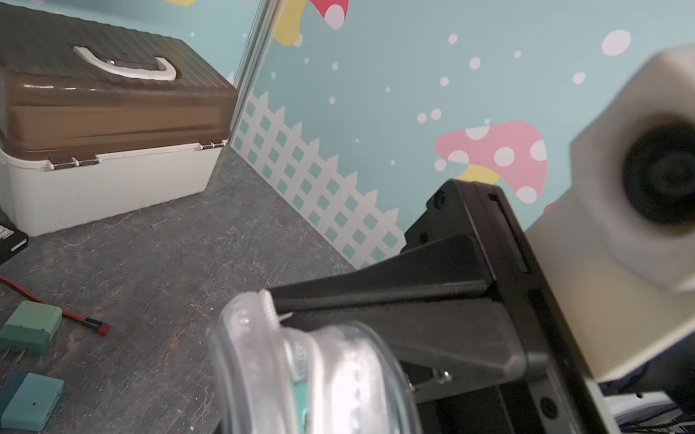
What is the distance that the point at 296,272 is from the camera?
2.084 feet

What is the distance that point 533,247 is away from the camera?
12.8cm

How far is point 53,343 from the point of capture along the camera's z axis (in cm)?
32.8

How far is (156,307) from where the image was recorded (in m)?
0.424

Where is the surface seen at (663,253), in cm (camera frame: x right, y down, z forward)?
(5.9, 0.7, 6.8)

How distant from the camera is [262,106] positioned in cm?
82.2

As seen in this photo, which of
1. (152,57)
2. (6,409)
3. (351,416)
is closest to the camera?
(351,416)

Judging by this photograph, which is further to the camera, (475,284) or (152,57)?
(152,57)

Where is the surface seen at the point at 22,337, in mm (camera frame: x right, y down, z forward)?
(-341, 119, 296)

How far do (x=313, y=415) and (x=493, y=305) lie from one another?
68 millimetres

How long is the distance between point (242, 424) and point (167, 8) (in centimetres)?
69.5

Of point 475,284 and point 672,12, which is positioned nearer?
point 475,284

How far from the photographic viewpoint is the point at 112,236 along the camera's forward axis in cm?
46.3

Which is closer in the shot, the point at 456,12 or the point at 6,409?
the point at 6,409

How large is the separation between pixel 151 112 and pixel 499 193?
0.463m

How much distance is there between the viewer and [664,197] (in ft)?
0.229

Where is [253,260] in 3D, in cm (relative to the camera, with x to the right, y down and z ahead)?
(-18.0, 7.9, 59.5)

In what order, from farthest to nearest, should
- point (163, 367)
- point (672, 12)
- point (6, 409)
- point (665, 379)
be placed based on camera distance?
1. point (672, 12)
2. point (163, 367)
3. point (6, 409)
4. point (665, 379)

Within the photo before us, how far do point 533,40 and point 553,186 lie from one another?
0.226 metres

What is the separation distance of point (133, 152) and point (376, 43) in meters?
0.490

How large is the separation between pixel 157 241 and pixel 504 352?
0.542 meters

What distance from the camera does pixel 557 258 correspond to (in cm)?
11.6

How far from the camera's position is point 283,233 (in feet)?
2.304
